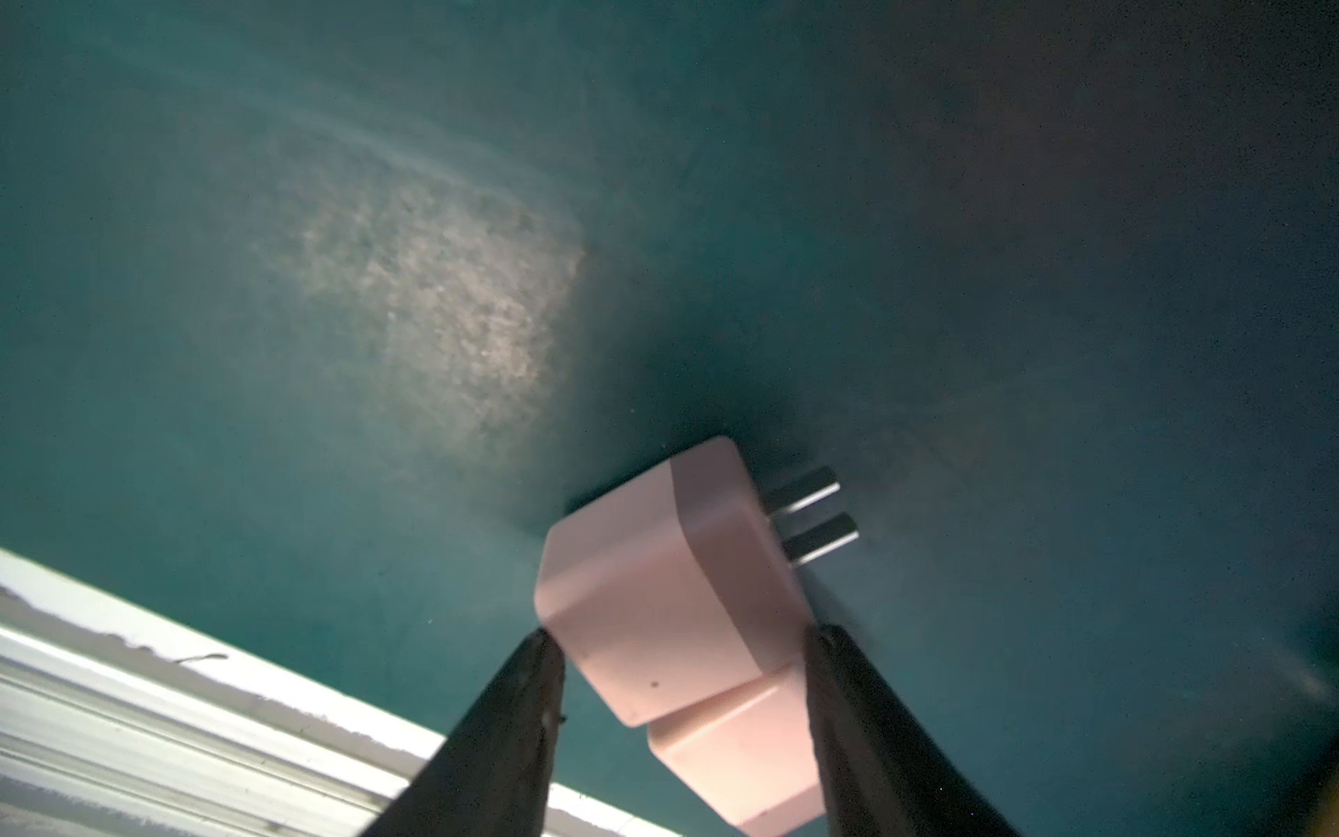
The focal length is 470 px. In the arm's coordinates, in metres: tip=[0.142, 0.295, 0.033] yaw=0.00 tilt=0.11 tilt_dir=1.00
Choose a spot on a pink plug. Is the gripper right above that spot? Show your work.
Pink plug: pixel (653, 573)
Going straight down, the gripper lands at: (667, 675)
Error right in the image ≈ -0.003 m
Error up in the image ≈ 0.024 m
Image right, in the arm's axes = (cos(yaw), sin(yaw)) = (cos(0.00), sin(0.00)) = (1.000, 0.000)
Image up, in the arm's axes = (-sin(yaw), cos(yaw)) = (0.000, 1.000)
Move = error right · image right + error up · image up = -0.003 · (1.000, 0.000) + 0.024 · (0.000, 1.000) = (-0.003, 0.024) m
New position = tip + move = (0.142, 0.295) + (-0.003, 0.024) = (0.139, 0.319) m
Distance to move = √((-0.003)² + 0.024²) = 0.024 m
Lined up (within 0.02 m)? 0.024 ≥ 0.02, so no
